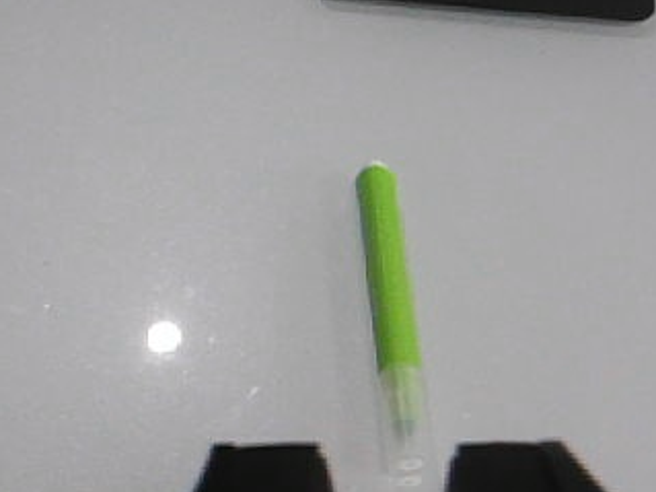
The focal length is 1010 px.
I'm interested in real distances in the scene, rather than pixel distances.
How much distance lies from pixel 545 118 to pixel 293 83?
0.375ft

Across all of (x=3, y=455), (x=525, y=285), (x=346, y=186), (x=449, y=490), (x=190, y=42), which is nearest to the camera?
(x=449, y=490)

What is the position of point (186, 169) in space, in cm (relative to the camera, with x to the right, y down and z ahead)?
(-6.0, -3.2, 43.1)

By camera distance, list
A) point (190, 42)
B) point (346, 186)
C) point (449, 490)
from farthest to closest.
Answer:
point (190, 42), point (346, 186), point (449, 490)

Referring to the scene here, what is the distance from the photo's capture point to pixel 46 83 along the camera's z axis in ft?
1.517

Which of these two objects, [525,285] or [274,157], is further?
[274,157]

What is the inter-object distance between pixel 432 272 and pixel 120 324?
0.398 feet

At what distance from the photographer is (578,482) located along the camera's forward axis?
10.2 centimetres

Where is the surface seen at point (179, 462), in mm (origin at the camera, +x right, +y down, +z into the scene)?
(-51, 75, 352)

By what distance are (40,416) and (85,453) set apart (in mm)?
23

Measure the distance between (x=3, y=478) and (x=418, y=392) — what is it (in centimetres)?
14.5

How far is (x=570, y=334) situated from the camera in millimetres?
378

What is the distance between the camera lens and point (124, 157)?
435 mm

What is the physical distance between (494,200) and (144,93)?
0.164 m

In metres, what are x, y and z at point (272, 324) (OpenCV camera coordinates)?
(-0.021, 0.030, 0.384)

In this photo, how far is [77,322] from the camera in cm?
38.7

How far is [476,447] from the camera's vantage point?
124 millimetres

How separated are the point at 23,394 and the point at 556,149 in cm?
23.6

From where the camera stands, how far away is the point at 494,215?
412 mm

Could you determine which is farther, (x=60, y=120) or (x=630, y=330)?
(x=60, y=120)

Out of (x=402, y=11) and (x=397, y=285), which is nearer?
(x=397, y=285)

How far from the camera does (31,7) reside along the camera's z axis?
1.616 feet

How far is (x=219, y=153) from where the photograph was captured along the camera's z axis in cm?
43.6
